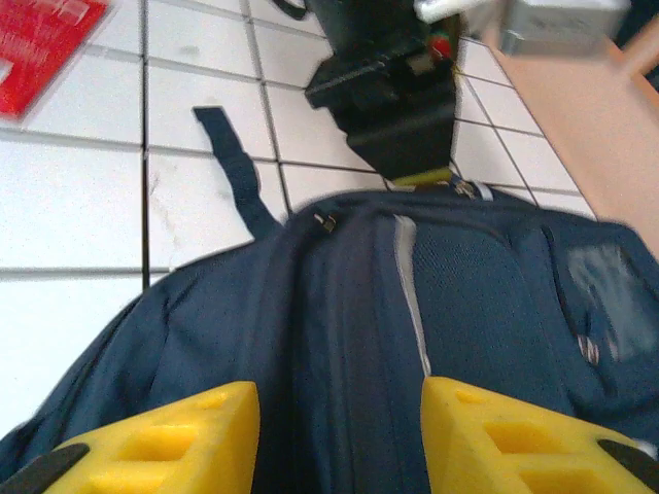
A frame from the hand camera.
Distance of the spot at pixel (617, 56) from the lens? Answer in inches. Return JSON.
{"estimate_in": 20.0}
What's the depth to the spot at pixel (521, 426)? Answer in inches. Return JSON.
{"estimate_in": 2.7}
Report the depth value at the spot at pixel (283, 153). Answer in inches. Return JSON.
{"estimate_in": 13.4}
